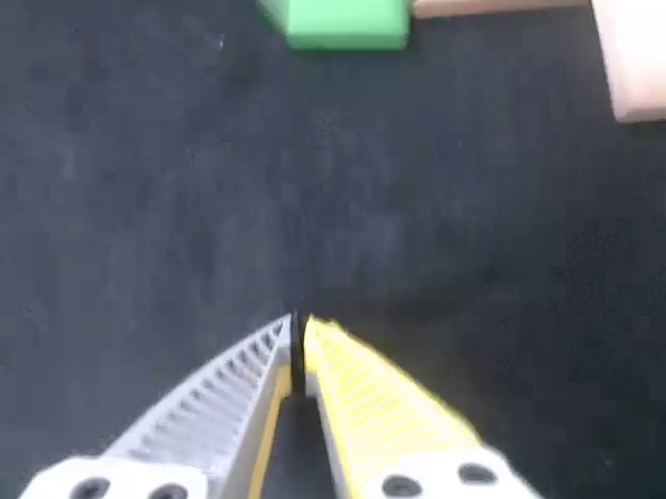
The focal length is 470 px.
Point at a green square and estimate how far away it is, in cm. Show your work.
Position in the image: (338, 22)
Opposite edges: (275, 25), (410, 25)
Apparent size = 410 - 275 = 135 px
Real size ≈ 3.9 cm
Depth = focal length · real size / apparent size = 470 · 3.9 / 135 = 13.6 cm
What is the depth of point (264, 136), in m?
0.132
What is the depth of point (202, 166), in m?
0.132
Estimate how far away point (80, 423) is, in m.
0.129
